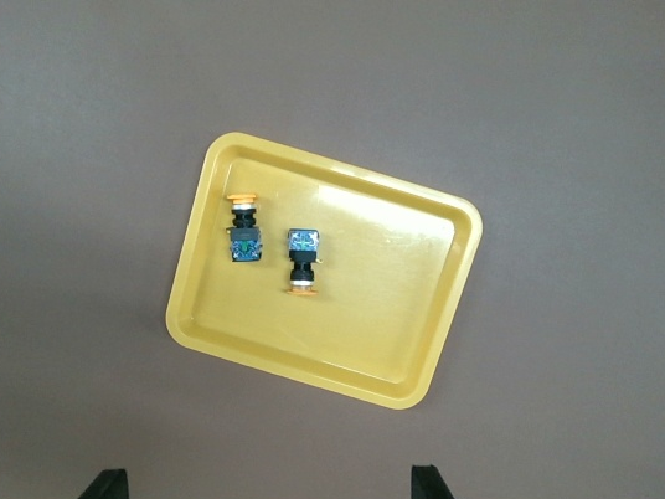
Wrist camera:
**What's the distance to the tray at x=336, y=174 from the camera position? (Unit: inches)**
approximately 22 in

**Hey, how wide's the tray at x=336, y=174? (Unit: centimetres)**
approximately 33 cm

